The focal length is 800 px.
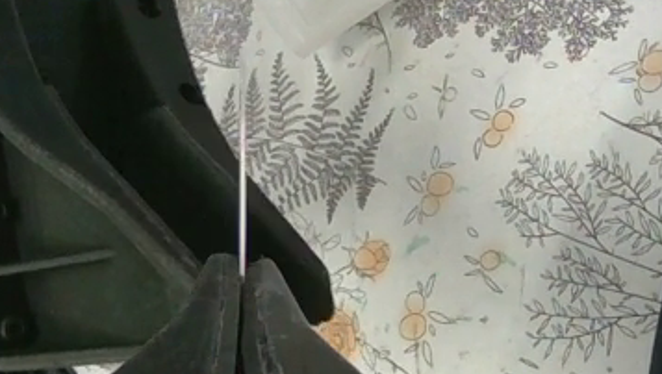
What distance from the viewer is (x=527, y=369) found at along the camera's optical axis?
0.969ft

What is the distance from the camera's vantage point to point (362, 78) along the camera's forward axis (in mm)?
396

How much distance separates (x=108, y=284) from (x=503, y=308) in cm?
17.9

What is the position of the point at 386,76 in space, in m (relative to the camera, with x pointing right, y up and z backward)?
(0.025, 0.052, -0.386)

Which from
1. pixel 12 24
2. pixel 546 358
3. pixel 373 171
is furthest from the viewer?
pixel 373 171

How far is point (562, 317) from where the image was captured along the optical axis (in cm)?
29.3

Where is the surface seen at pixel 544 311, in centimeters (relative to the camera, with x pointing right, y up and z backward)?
(7.6, -4.5, -29.8)

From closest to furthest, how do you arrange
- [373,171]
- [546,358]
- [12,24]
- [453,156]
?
[12,24] < [546,358] < [453,156] < [373,171]

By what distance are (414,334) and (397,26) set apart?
15.0cm

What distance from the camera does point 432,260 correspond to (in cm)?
33.6

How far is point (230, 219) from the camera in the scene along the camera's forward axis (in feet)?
0.622

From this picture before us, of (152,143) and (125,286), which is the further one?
(152,143)

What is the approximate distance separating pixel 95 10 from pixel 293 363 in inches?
6.47

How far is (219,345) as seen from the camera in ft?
0.324

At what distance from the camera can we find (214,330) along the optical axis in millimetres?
103

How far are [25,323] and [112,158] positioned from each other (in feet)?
0.166

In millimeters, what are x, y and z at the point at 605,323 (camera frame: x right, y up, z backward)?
(92, -46, -283)

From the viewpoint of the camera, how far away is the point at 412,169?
35.7cm

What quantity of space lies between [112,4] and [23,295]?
0.085 m

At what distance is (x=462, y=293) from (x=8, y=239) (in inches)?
7.32

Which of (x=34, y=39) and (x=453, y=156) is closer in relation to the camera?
(x=34, y=39)

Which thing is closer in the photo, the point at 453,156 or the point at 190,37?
the point at 453,156

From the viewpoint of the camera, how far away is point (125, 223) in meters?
0.166
